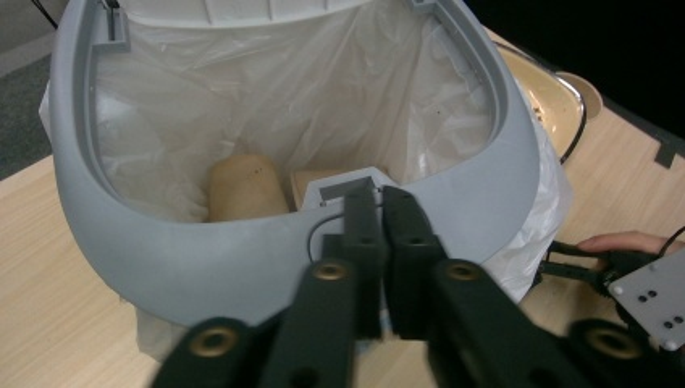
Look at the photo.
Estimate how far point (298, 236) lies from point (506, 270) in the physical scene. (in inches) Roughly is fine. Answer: About 4 inches, straight-line.
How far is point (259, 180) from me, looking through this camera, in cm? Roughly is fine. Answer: 27 centimetres from the camera.
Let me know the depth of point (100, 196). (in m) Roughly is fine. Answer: That's 0.09 metres.
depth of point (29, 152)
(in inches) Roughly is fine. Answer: Close to 43 inches.
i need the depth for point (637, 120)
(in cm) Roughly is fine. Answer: Roughly 55 centimetres.
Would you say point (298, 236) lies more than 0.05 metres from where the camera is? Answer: Yes.
